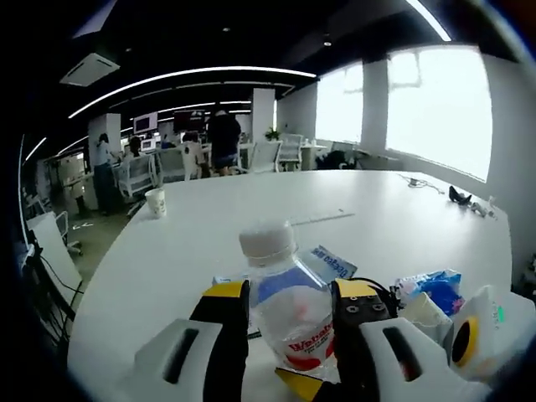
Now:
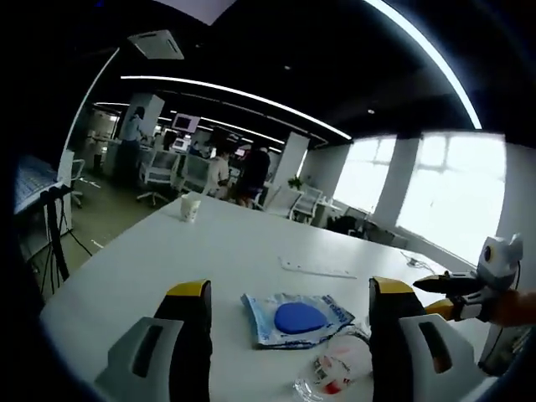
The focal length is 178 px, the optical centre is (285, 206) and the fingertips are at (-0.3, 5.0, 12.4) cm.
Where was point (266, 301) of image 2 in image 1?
[259, 275]
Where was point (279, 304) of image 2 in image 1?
[271, 274]
